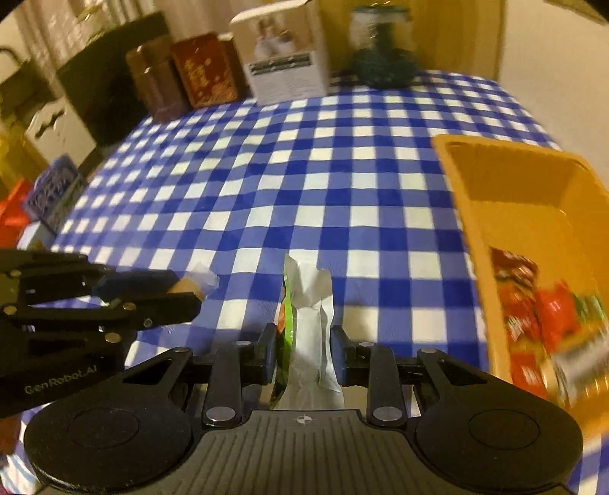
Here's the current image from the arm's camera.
From the lens, the point at column 443, row 95 is about 35 cm away.
The point at column 382, row 367 and the point at column 424, row 80 sit about 50 cm from each other.
The point at column 157, row 263 lies at roughly 24 cm from the camera.
When the point at column 364, row 179 and the point at column 382, row 367 are compared by distance to the camera, the closer is the point at column 382, row 367.
From the lens, the point at column 364, row 274 is about 20 cm away.
Between the point at column 161, row 266 and the point at column 424, row 80, the greater distance from the camera belongs to the point at column 424, row 80.
